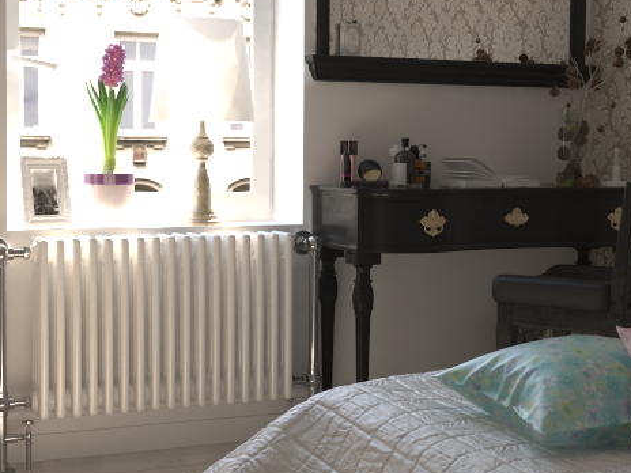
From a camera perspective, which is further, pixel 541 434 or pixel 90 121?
pixel 90 121

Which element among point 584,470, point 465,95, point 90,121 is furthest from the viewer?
point 465,95

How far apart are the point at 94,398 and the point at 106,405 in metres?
0.04

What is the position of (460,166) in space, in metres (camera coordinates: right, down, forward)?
(0.48, -0.23, 3.97)

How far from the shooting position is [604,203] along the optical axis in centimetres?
388

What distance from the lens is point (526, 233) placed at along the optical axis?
382 centimetres

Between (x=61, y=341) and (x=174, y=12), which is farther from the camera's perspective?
(x=174, y=12)

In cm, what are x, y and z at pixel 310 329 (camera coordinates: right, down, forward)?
(-2, 30, 384)

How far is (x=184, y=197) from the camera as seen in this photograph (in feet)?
13.1

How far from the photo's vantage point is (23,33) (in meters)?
3.75

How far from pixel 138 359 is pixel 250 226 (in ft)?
1.92

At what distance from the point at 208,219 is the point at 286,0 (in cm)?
79

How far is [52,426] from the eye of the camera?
3.61 m

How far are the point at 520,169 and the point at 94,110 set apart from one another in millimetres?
1495

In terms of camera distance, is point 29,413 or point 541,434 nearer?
point 541,434

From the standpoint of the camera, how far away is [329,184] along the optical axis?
3.94 meters

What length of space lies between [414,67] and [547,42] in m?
0.57

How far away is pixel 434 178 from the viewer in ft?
13.2

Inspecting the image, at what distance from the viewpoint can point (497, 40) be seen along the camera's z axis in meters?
4.16

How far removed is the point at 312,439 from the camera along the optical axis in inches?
85.2

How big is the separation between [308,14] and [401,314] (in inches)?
41.7

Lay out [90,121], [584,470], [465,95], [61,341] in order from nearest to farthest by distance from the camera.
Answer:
1. [584,470]
2. [61,341]
3. [90,121]
4. [465,95]

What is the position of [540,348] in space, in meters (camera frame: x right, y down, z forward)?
(0.36, 0.18, 1.92)
